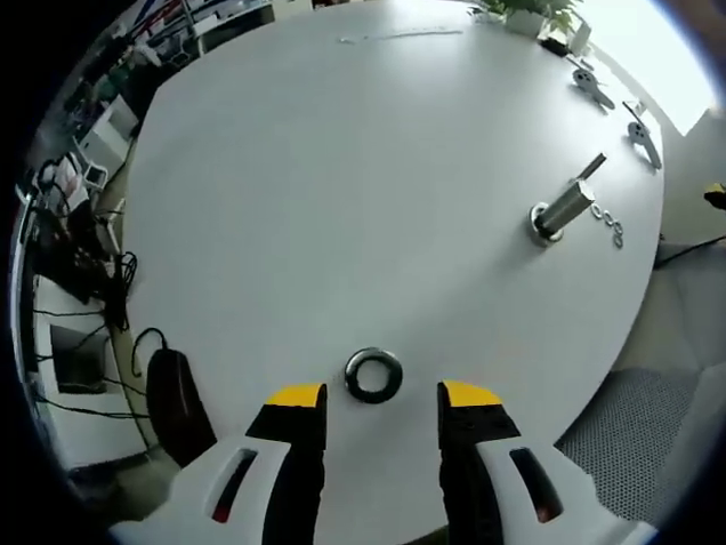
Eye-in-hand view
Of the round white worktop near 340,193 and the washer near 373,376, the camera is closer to the washer.
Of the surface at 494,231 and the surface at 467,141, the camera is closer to the surface at 494,231.
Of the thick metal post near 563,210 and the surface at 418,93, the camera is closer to the thick metal post near 563,210.
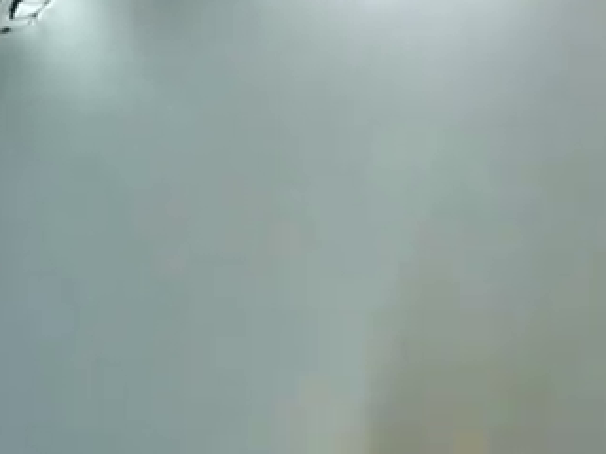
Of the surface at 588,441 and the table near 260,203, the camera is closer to the surface at 588,441.
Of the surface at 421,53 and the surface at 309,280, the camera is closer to the surface at 309,280.
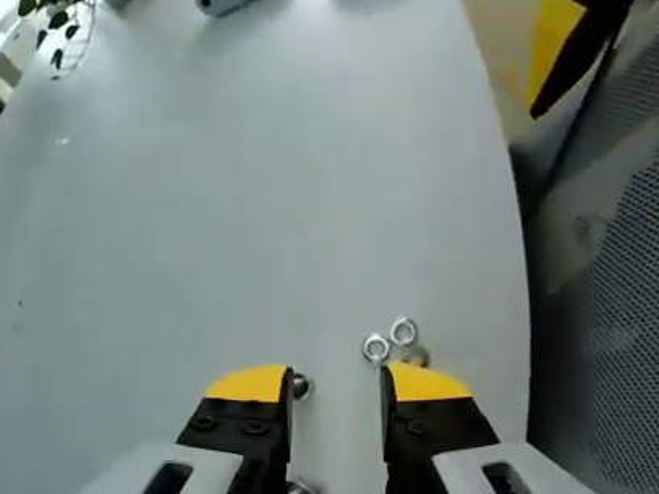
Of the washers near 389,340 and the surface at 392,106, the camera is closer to the washers near 389,340.
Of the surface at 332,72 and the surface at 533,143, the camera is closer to the surface at 533,143.
